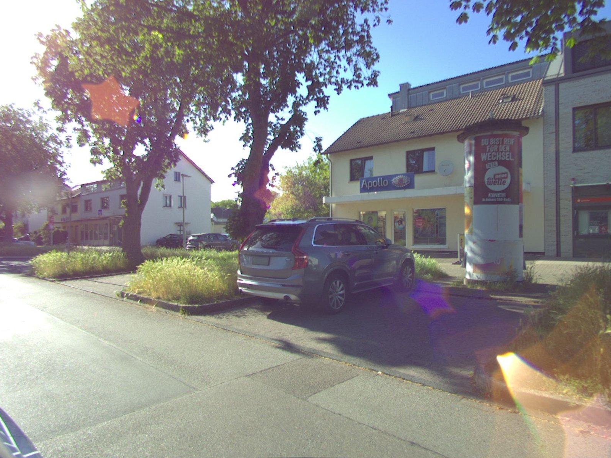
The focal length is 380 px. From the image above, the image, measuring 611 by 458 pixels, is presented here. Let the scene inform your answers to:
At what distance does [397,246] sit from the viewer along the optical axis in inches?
352

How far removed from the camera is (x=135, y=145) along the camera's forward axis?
1337 centimetres

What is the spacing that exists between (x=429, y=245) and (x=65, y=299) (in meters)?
16.1

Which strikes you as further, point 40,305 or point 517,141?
point 517,141

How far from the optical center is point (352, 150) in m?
22.5

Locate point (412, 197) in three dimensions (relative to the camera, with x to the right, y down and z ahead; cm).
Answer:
(568, -163, 2015)

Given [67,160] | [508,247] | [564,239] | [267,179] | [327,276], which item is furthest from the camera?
[67,160]

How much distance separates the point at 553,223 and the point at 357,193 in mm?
9014

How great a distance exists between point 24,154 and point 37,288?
22.8 m

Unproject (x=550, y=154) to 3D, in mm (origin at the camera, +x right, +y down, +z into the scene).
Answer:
(10528, -3127, 16370)

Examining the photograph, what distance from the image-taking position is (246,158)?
388 inches

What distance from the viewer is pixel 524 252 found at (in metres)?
9.47

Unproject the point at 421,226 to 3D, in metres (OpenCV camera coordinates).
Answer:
(6.19, -0.12, 20.45)

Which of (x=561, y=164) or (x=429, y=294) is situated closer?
(x=429, y=294)

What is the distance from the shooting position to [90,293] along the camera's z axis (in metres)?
9.71

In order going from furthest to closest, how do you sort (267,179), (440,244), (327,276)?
(440,244)
(267,179)
(327,276)

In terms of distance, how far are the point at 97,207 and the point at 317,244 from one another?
44.6 m

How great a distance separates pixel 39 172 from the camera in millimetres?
30960

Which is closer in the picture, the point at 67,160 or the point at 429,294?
the point at 429,294

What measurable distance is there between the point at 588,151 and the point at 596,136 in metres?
4.06

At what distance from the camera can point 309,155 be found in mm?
54330

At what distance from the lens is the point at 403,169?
2052 centimetres

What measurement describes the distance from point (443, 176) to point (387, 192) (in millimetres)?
2877
